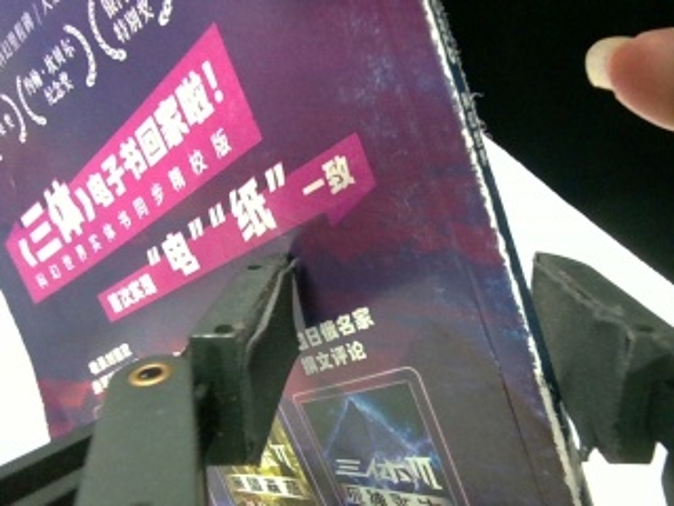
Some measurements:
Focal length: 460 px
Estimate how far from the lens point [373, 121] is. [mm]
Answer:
Around 68 millimetres.
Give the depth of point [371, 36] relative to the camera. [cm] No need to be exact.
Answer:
Estimated at 6 centimetres.
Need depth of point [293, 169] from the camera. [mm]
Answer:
78 millimetres.
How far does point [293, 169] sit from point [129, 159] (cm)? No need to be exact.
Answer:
They're about 4 centimetres apart.
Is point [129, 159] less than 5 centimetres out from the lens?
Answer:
No.
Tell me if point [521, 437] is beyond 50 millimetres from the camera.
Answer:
Yes.
